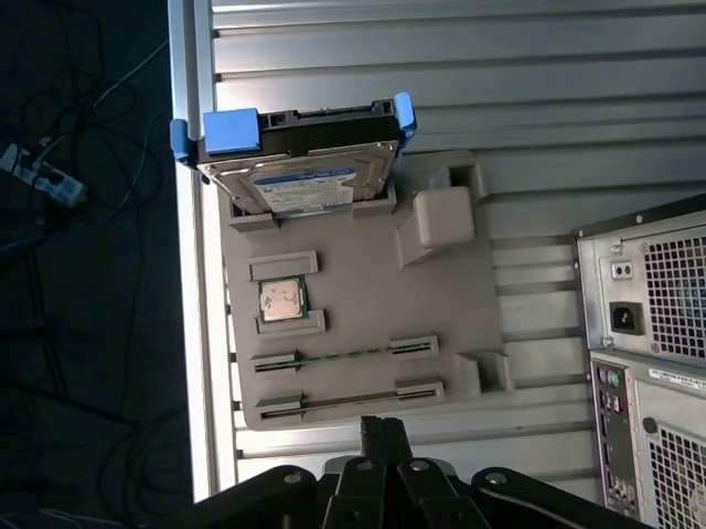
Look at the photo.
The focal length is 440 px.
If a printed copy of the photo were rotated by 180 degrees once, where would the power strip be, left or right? right
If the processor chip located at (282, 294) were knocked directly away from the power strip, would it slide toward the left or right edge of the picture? right
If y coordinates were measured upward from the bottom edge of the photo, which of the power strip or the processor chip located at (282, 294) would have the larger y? the power strip
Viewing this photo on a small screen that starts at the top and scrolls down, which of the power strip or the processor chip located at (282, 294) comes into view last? the processor chip
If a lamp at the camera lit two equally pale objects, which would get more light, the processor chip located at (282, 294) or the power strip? the processor chip
